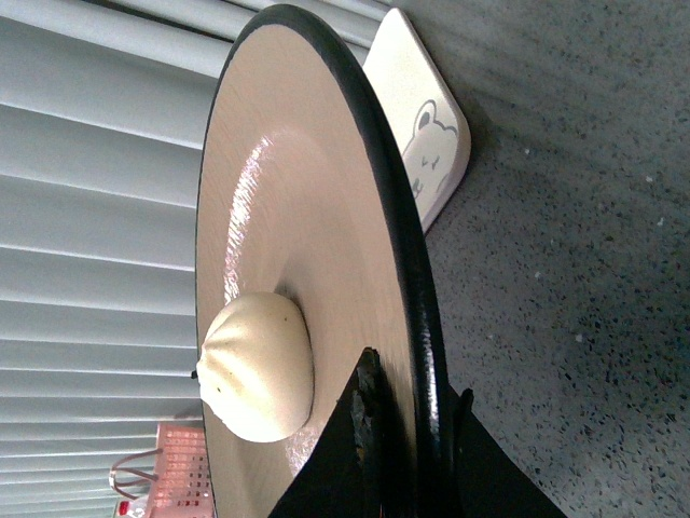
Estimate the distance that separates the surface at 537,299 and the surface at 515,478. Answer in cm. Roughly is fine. roughly 16 centimeters
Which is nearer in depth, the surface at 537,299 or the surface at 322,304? The surface at 322,304 is the nearer one.
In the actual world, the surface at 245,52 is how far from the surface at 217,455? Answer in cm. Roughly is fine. The distance is about 20 centimeters.
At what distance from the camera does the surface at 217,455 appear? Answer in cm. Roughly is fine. Close to 24 centimeters.
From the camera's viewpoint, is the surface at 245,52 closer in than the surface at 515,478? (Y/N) N
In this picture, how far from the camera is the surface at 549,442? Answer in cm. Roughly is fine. It's roughly 19 centimeters from the lens.
